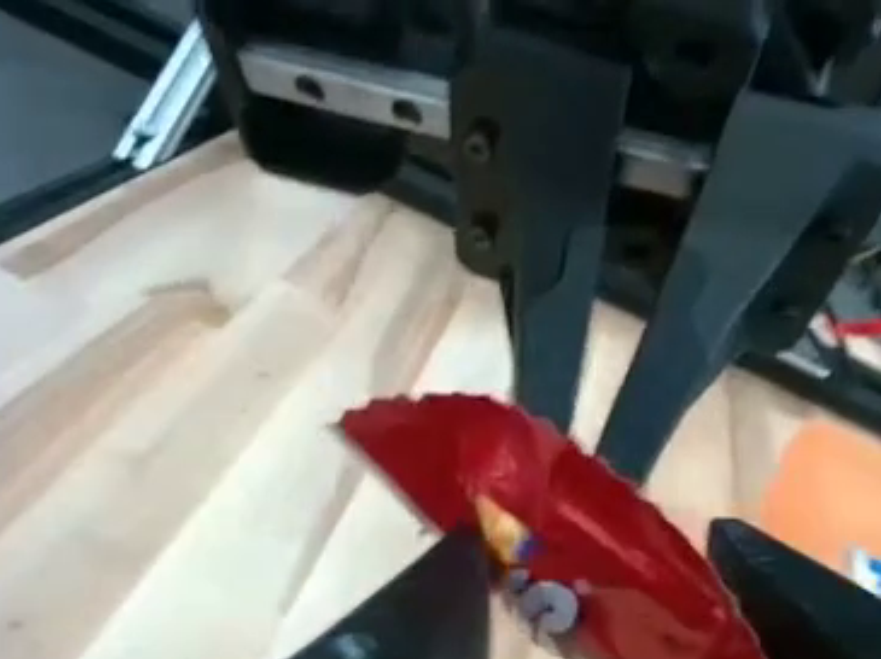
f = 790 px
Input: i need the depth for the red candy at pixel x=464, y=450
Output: ~9.6 cm.
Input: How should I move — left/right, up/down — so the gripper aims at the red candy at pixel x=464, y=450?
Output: 2.0 cm to the left; 2.0 cm up.
